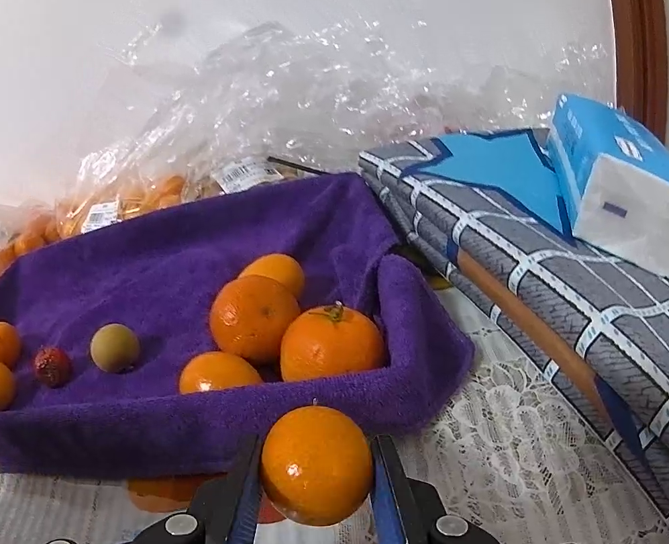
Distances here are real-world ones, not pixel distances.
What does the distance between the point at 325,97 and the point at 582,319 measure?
1.123 ft

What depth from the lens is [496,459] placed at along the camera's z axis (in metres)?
0.136

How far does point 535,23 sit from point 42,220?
63.5 cm

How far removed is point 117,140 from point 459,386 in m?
0.445

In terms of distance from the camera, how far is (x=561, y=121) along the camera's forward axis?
271 millimetres

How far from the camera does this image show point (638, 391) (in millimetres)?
110

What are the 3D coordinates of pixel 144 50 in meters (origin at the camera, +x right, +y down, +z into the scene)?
(-0.208, -0.262, 0.388)

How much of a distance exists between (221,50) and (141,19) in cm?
10.6

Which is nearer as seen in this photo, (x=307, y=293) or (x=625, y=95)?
(x=307, y=293)

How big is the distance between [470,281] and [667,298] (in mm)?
118

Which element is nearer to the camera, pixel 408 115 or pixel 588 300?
pixel 588 300

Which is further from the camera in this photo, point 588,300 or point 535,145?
point 535,145

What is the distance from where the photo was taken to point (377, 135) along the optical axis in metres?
0.367

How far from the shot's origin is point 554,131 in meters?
0.293

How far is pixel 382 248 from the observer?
205mm

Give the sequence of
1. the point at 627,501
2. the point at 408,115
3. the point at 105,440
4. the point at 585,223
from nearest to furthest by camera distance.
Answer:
1. the point at 627,501
2. the point at 105,440
3. the point at 585,223
4. the point at 408,115

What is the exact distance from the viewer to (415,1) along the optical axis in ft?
1.259

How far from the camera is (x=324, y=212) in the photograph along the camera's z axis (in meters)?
0.278

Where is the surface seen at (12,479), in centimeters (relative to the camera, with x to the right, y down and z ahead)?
(-17.4, 10.3, 15.0)

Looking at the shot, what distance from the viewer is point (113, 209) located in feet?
1.225

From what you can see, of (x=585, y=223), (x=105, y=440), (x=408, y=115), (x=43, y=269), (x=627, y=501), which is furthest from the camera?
(x=408, y=115)

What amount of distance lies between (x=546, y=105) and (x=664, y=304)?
30.0 cm

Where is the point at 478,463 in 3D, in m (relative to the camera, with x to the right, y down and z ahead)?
(0.055, 0.070, 0.136)
